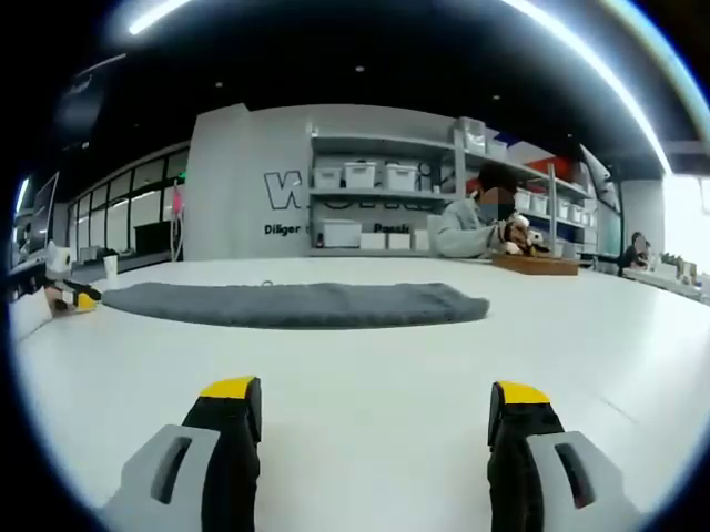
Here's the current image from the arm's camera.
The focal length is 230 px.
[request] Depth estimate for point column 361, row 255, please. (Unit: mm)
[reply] 2275
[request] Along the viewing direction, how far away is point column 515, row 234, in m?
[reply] 0.841
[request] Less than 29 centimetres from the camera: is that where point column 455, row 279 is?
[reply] no
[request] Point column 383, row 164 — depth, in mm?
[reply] 2553
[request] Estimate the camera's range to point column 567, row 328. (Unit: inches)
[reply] 9.5
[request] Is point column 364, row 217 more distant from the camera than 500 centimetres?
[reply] no
